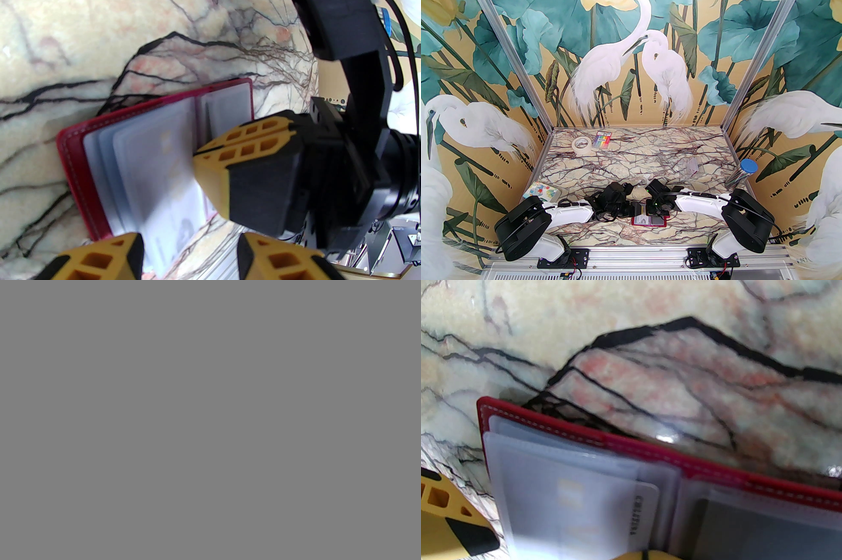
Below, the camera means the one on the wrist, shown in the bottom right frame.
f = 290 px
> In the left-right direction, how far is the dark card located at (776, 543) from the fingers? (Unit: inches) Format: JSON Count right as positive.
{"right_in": 1.4}
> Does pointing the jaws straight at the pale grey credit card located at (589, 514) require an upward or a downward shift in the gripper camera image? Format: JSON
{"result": "up"}
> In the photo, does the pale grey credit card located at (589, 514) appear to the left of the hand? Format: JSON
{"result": true}
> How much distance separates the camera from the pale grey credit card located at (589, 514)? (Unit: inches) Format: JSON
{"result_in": 3.4}
